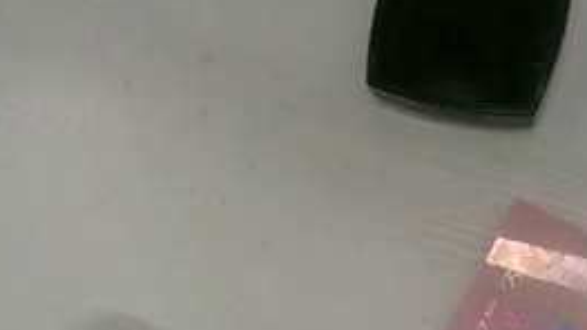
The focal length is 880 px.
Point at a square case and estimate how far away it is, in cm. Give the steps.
Location: (474, 21)
Opposite edges: (375, 3), (561, 41)
Span in the image = √((561 - 375)² + (41 - 3)²) = 190 px
Actual span ≈ 6.7 cm
Distance from the camera = focal length × actual span / span in the image = 880 × 6.7 / 190 = 31.0 cm
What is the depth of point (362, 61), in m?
0.331
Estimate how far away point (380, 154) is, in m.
0.327
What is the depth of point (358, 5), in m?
0.333
